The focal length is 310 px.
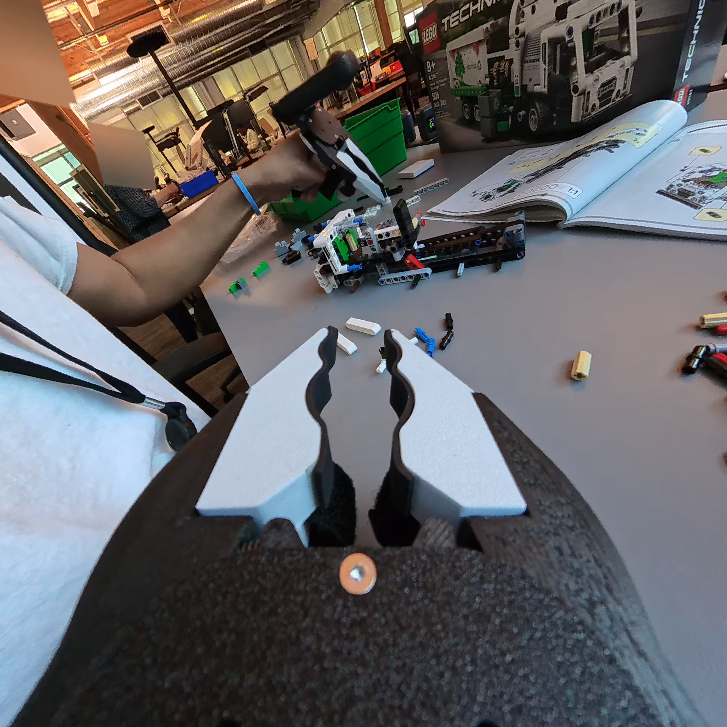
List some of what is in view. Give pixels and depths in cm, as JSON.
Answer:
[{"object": "partly built truck chassis", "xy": [393, 251], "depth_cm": 28.8}]

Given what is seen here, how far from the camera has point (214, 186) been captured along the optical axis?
2.42 meters

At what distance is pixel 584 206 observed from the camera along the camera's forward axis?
0.876 ft

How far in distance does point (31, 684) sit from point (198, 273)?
0.46 meters

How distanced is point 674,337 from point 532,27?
42.8 centimetres

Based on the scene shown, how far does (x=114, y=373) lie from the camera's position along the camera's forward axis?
25.2 centimetres

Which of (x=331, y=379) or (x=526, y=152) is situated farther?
(x=526, y=152)

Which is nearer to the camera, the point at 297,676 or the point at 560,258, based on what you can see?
the point at 297,676

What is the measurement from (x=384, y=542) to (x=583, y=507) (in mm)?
108

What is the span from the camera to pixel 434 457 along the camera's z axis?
0.07 metres

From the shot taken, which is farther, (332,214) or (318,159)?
(332,214)

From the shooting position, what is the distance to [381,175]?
64.3 cm

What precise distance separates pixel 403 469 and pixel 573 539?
3.4cm

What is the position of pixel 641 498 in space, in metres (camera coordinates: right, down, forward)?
(0.111, 0.054, 0.121)

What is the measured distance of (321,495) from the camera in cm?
7.4

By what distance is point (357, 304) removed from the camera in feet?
1.03

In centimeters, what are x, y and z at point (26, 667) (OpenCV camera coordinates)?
(-14.5, 13.1, 13.1)

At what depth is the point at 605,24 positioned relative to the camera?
308 mm
